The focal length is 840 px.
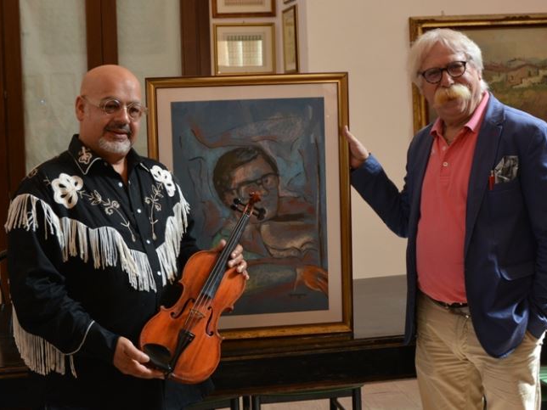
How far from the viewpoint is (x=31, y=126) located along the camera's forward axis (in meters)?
5.14

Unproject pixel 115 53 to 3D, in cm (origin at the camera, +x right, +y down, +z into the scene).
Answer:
(-97, -93, 517)

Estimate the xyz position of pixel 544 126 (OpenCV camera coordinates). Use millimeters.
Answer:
(739, -213, 2304)

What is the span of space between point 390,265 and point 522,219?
260cm

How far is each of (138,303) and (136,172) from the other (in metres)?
0.36

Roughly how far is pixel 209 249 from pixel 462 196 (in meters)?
0.78

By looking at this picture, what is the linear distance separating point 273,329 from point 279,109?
0.69m

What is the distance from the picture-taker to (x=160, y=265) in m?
2.22

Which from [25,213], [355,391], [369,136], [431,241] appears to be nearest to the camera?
[25,213]

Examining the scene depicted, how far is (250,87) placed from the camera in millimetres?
2584

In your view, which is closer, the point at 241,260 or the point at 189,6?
the point at 241,260

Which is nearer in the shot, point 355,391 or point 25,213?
point 25,213

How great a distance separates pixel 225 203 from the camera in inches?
102

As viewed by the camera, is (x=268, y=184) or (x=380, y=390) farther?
(x=380, y=390)

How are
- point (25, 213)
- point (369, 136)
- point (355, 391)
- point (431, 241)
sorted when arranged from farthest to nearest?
point (369, 136) > point (355, 391) > point (431, 241) > point (25, 213)

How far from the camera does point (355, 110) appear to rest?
4789 millimetres

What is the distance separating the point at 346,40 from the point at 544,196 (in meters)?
2.67

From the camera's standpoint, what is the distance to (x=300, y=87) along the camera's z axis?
103 inches

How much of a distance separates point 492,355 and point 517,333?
0.09 metres

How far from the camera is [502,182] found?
229 cm

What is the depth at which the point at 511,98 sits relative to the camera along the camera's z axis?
4912 mm

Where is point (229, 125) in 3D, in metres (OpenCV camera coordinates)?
(-0.13, -0.24, 2.59)

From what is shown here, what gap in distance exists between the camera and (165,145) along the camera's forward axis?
101 inches
